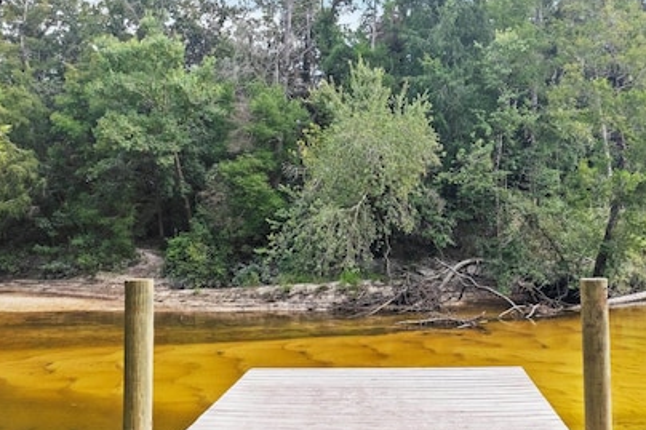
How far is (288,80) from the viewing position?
27944 mm

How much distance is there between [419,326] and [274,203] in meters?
8.29

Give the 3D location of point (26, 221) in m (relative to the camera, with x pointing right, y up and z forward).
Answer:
(-10.97, -0.19, 25.51)

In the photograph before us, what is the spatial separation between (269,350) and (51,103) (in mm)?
20682

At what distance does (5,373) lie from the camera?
1083 cm

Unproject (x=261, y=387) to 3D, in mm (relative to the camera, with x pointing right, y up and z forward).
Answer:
(-598, -1717, 6653)

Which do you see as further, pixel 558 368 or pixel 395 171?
pixel 395 171

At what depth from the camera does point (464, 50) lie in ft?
72.6

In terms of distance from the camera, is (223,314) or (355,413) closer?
(355,413)

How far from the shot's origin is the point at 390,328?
47.4ft

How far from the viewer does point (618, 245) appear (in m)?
16.0

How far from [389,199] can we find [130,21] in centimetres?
2158

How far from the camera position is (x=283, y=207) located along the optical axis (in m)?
21.2

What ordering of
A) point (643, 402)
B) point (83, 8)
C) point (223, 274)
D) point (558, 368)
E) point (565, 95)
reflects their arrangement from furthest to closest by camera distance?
point (83, 8) → point (223, 274) → point (565, 95) → point (558, 368) → point (643, 402)

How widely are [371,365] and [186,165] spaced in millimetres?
15185

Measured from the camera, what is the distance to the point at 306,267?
19.3 m

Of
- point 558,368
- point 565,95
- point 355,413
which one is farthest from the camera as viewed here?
point 565,95

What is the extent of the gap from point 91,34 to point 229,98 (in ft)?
37.4

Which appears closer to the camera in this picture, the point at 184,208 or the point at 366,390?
the point at 366,390

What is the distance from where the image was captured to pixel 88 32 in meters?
31.7

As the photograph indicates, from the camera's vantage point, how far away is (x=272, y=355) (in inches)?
457

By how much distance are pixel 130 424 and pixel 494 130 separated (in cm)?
1808

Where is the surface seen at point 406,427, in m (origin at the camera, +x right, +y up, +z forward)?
(0.65, -1.62, 4.99)
